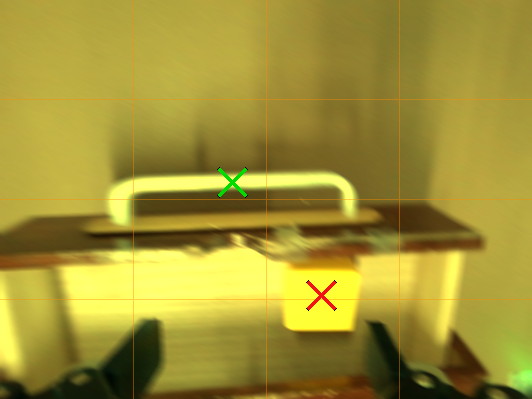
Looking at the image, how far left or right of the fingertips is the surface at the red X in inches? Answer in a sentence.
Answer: I'd say 1.4 inches to the right.
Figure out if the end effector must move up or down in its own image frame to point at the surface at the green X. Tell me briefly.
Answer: Up, in the camera frame.
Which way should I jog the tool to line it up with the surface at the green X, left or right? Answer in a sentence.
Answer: I'm going with left.
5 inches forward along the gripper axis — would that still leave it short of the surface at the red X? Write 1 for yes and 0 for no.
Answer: 0
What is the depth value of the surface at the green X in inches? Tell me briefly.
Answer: 9.5 inches or so.
